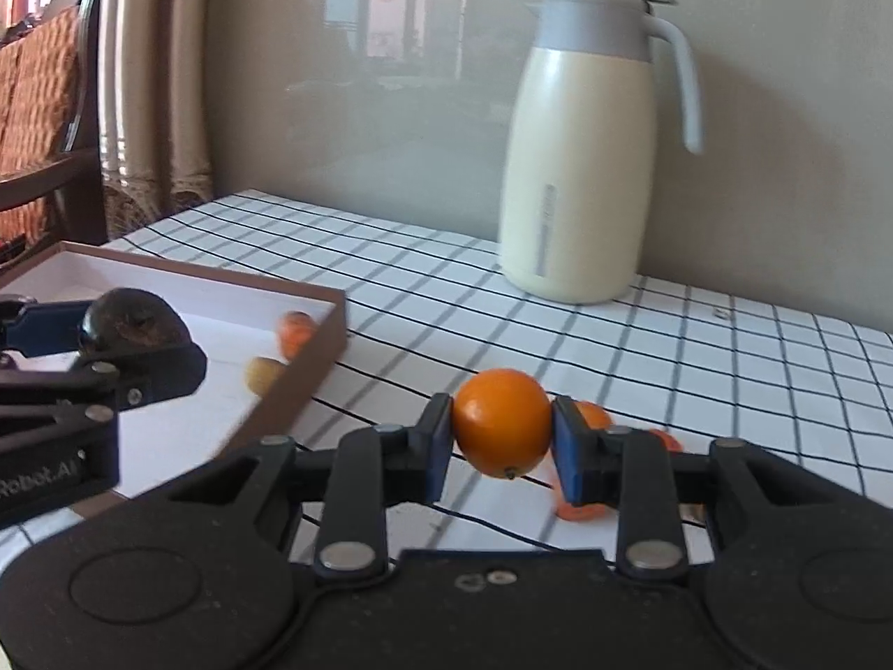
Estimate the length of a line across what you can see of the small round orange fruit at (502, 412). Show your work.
True span: about 2.9 cm
Opposite edges: (502, 369), (502, 477)
Apparent span = 477 - 369 = 108 px
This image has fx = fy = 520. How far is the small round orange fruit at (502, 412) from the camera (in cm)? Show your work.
Distance = focal length * true span / apparent span = 520 * 2.9 / 108 = 14.0 cm
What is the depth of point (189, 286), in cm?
36.7
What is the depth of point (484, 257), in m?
0.545
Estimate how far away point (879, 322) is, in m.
0.469
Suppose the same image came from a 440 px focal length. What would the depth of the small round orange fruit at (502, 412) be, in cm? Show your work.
Distance = focal length * true span / apparent span = 440 * 2.9 / 108 = 11.8 cm
